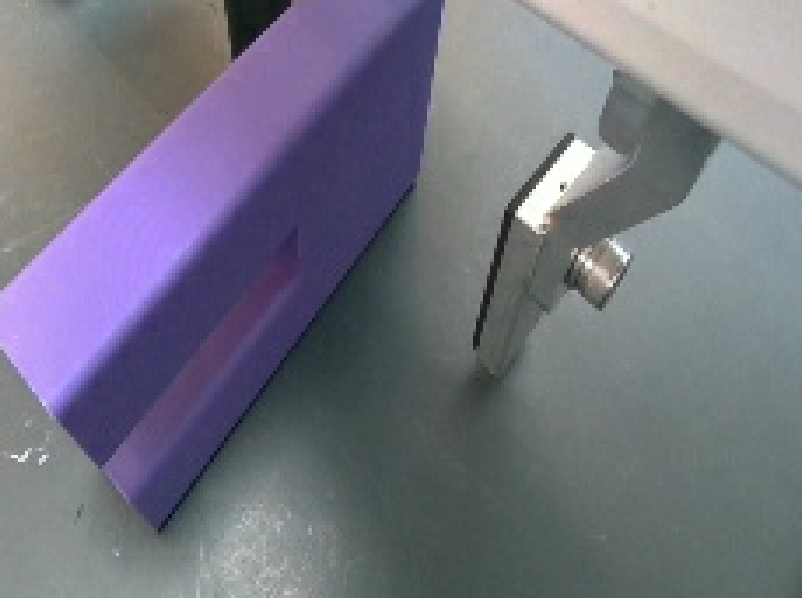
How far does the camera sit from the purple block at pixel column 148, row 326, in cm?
8.5 centimetres
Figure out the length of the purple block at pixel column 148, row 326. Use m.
0.098 metres
